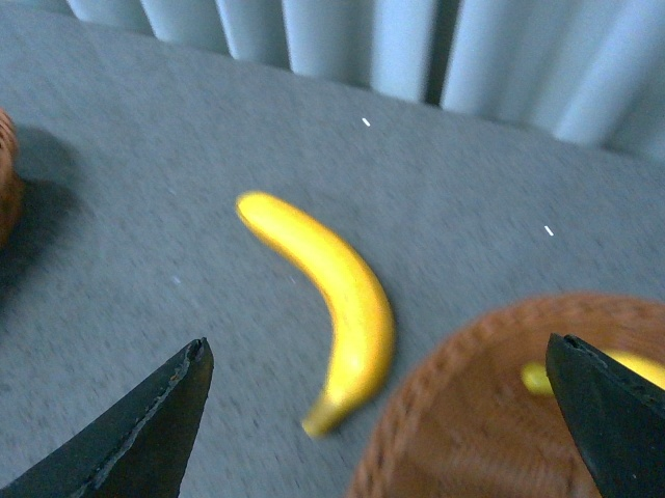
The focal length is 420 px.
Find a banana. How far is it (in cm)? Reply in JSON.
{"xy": [349, 287], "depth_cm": 26.4}
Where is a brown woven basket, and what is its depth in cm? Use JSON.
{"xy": [462, 431], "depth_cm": 23.9}
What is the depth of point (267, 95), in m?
0.43
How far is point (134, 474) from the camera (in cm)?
7.2
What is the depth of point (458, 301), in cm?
29.5
